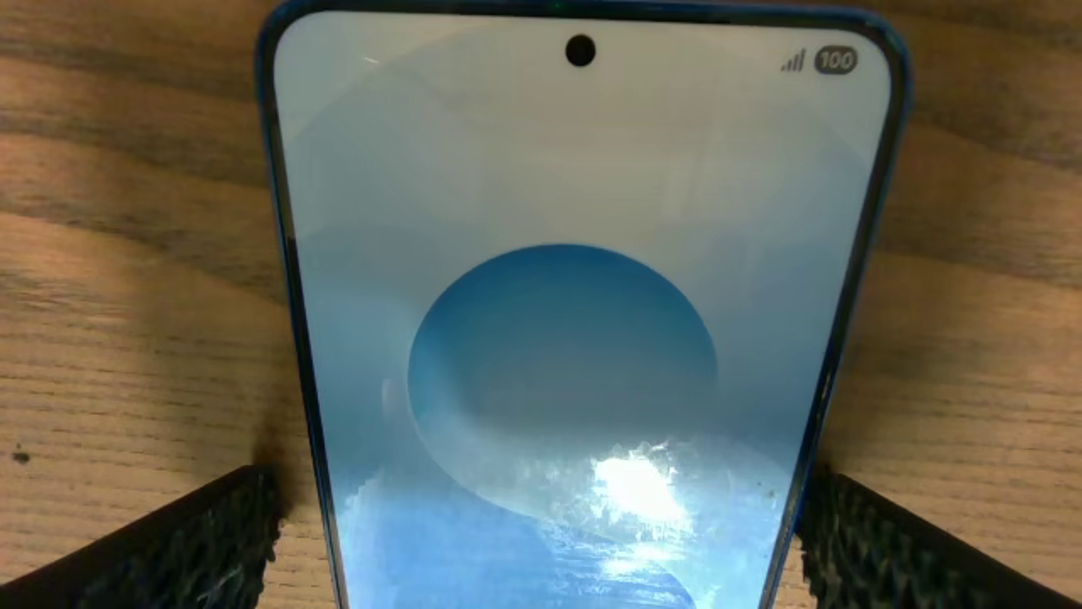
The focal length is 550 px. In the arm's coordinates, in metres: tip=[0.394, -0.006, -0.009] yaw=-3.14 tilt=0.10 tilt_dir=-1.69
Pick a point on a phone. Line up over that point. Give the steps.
Phone: pixel (580, 176)
Spot straight below the gripper: (540, 499)
Offset right in the image ≈ 0.005 m
Offset up in the image ≈ 0.056 m
Image right, in the arm's axes = (cos(yaw), sin(yaw)) = (cos(-3.14), sin(-3.14)) = (-1.000, -0.002)
Image up, in the arm's axes = (-sin(yaw), cos(yaw)) = (0.002, -1.000)
Move = offset right × image right + offset up × image up = 0.005 × (-1.000, -0.002) + 0.056 × (0.002, -1.000) = (-0.005, -0.056) m
Target = tip + move = (0.394, -0.006) + (-0.005, -0.056) = (0.389, -0.062) m
Distance to move = √((-0.005)² + (-0.056)²) = 0.056 m
Lined up before the move (within 0.02 m)? 0.056 ≥ 0.02, so no
